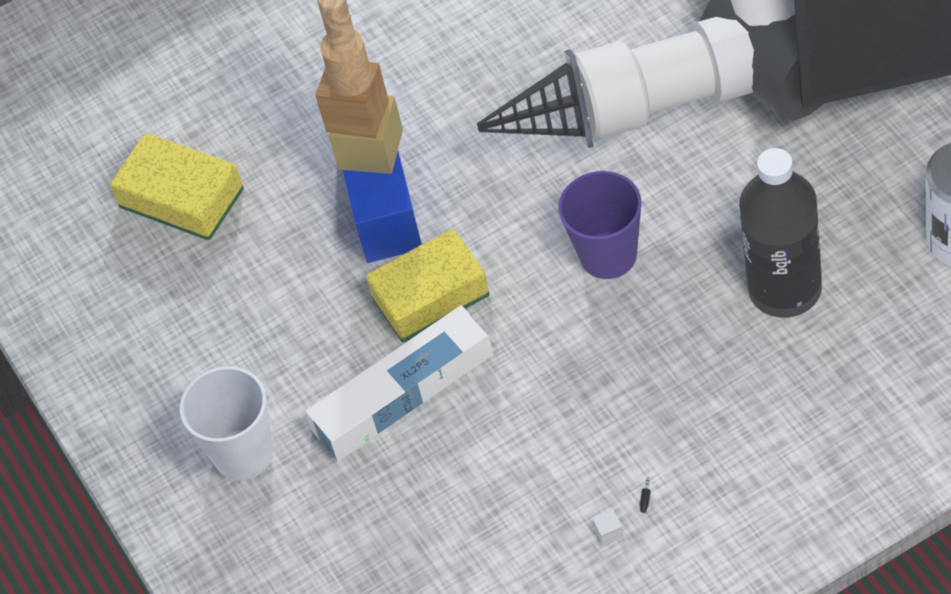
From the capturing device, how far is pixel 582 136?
2673 mm

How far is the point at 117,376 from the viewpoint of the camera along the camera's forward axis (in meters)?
2.697

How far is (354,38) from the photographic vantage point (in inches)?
101.56

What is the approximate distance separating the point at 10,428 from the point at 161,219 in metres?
0.764

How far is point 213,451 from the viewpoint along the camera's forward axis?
2.561 m

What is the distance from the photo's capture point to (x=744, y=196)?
253.6 centimetres

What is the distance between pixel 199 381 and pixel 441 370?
0.727 feet

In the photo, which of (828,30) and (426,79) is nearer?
(828,30)

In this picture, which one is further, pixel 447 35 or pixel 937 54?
pixel 447 35

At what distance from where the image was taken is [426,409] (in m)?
2.630

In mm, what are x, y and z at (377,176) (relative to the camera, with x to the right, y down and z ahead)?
(-93, -114, 2702)

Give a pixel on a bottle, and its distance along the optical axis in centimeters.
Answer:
[781,237], 252.6 centimeters

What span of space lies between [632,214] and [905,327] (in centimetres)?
27.3

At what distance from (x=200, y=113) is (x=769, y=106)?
57.9 cm

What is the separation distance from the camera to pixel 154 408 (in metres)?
2.672

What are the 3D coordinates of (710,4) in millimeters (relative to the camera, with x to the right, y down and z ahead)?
(221, -275, 2682)

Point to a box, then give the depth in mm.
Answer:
(399, 382), 2608 mm

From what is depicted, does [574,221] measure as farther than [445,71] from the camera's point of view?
No

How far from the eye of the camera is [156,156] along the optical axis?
278.7 centimetres
